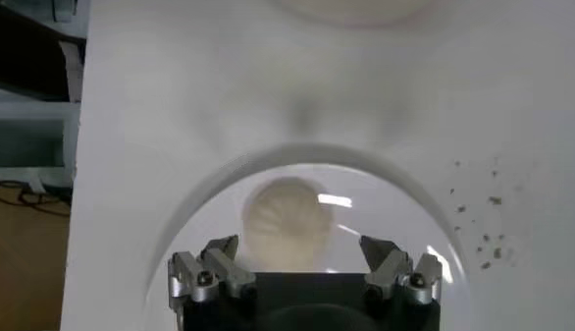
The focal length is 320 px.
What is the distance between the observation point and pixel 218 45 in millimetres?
350

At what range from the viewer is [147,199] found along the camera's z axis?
1.071ft

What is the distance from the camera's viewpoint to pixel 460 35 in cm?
37.3

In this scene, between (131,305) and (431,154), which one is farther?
(431,154)

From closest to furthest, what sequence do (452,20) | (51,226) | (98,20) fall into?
1. (98,20)
2. (452,20)
3. (51,226)

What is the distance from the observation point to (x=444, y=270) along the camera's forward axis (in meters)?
0.321

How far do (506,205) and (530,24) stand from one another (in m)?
0.219

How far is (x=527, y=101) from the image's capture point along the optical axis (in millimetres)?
371

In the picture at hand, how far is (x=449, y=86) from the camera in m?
0.365

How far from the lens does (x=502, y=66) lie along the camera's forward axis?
37.3cm

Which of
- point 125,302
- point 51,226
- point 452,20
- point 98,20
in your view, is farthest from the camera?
point 51,226

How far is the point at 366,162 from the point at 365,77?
96mm

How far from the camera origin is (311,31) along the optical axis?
1.182ft

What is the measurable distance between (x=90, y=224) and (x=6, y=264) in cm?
97.4

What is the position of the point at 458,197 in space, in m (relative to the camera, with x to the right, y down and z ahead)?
(0.188, 0.036, 0.352)

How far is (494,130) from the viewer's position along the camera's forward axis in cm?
36.4

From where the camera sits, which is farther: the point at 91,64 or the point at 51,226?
the point at 51,226

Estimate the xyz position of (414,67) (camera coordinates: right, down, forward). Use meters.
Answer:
(0.144, -0.111, 0.365)

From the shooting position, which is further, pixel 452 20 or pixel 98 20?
pixel 452 20

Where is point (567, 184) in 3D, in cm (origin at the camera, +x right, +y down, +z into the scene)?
(31.8, 2.1, 36.4)

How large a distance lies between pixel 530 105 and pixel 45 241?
1252mm

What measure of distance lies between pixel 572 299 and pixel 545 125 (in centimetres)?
19.3

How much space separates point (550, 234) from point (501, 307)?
0.100 metres
